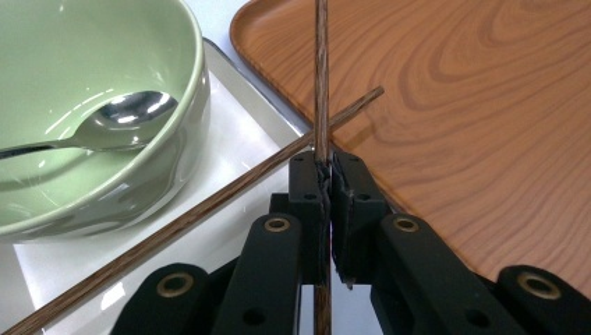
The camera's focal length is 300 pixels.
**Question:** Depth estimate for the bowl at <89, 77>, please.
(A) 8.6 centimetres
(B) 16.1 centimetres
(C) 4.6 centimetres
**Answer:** B

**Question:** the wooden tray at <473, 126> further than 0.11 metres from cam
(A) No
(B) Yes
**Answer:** B

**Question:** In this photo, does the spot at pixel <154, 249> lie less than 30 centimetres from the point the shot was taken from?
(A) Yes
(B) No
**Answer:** A

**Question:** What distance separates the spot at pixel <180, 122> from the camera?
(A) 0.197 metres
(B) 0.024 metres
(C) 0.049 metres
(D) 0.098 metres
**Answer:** D

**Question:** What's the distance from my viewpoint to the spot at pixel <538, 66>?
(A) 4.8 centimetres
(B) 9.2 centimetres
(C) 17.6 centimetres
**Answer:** C

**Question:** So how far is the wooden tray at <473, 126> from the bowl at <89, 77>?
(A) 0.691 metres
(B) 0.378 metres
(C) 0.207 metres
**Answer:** C

